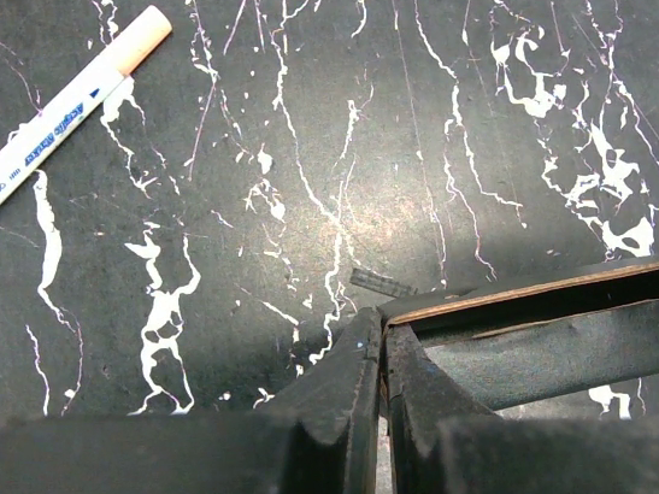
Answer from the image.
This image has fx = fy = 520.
A straight line from the surface at 288,276 to the surface at 388,175 would be 6.4 centimeters long.
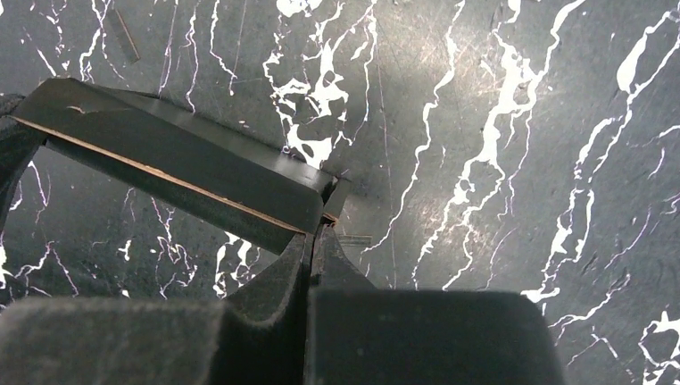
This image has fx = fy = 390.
A straight line from the surface at 26,124 to the surface at 605,86 would be 26.9 centimeters long.
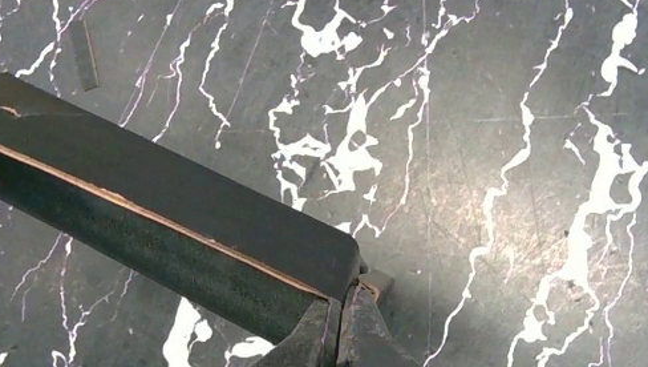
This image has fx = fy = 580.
A straight line from the surface at 640,234 to the surface at 303,63 would be 15.2 centimeters long.
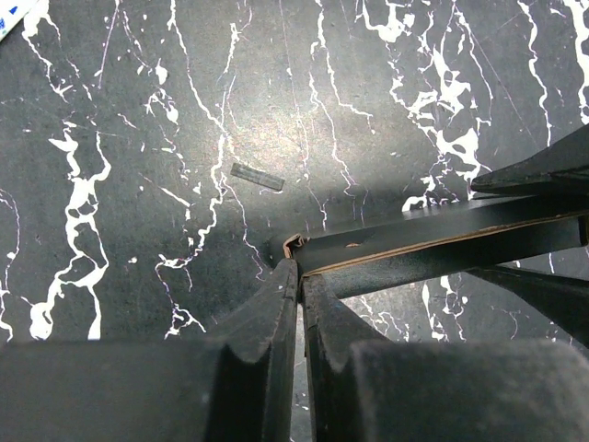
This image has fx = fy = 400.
A straight line from the surface at 554,127 to the surface at 503,67 would be 5.2 centimeters long.
